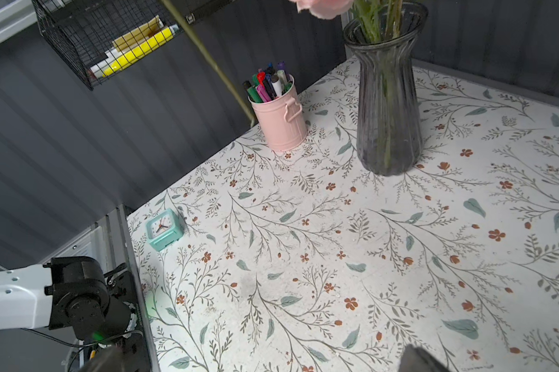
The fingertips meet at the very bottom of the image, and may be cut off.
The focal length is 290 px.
Q1. What's the approach-axis offset to the vase at (387,138) from the fingertips? (in centimetres) Tell me briefly.
A1. Roughly 35.8 cm ahead of the tips.

Q2. Checking alignment with the vase at (387,138): does the arm go left or right? Tell me briefly.
A2. My answer: right.

